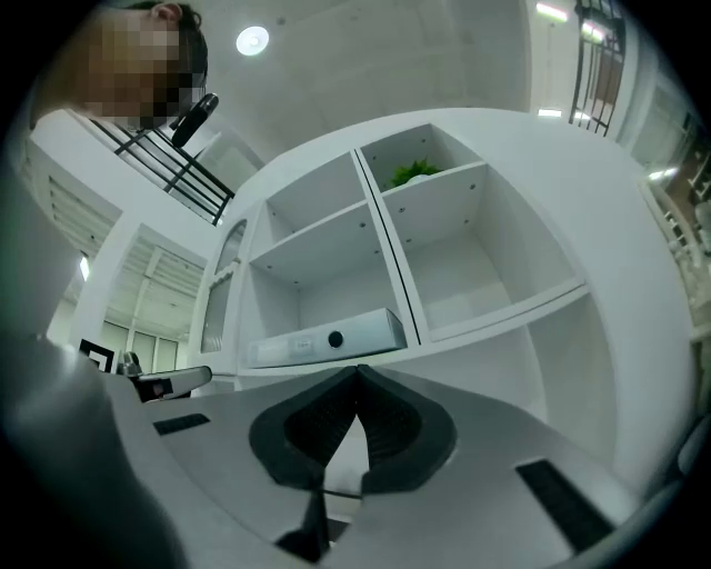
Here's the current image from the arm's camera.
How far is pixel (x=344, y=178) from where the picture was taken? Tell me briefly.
Looks like 57.1 cm.

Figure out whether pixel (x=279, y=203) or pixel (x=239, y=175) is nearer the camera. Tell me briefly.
Should be pixel (x=279, y=203).

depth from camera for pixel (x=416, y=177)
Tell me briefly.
Depth: 40.3 cm.

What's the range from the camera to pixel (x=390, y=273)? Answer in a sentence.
It's roughly 26.5 cm from the lens.

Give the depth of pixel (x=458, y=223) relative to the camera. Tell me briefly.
43.3 cm.

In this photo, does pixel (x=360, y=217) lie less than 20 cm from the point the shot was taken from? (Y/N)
N

